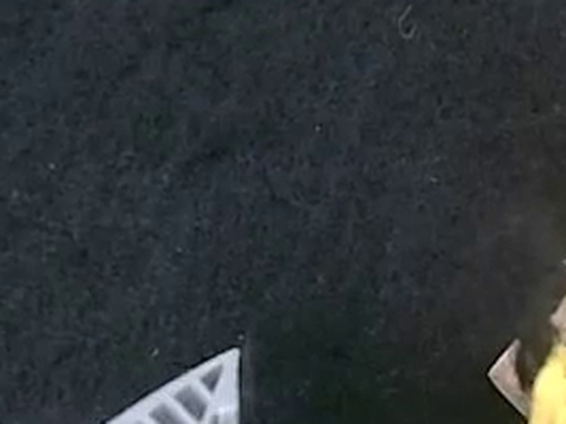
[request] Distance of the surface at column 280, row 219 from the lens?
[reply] around 6.3 in
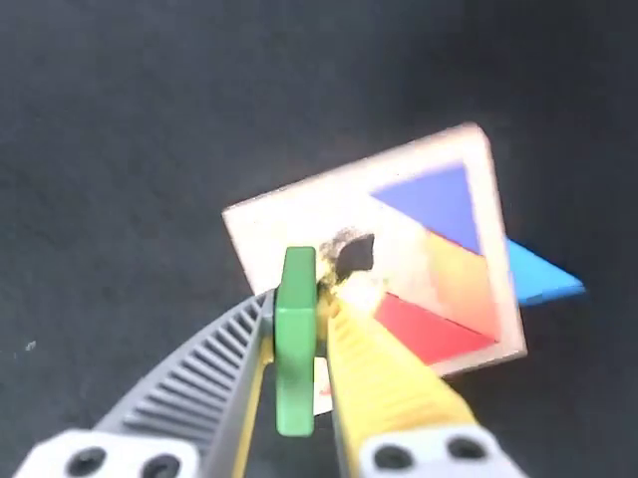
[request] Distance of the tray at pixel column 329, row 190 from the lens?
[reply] around 8.0 in
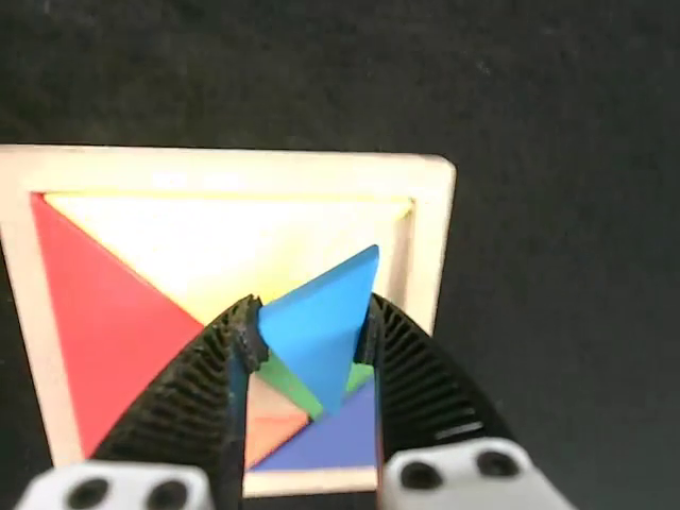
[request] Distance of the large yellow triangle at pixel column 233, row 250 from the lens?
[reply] around 5.6 in
